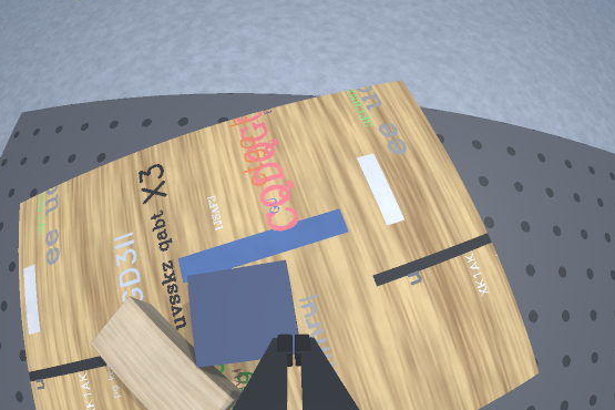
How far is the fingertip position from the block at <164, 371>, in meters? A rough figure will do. 0.11 m.
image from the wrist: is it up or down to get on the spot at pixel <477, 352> Down.
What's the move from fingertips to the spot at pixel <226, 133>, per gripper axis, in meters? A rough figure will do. 0.06 m to the left, 0.10 m up, 0.20 m forward.
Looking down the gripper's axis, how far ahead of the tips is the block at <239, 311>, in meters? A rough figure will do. 0.07 m.
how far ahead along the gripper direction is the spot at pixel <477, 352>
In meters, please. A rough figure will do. 0.08 m.
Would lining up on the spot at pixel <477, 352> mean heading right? Yep.
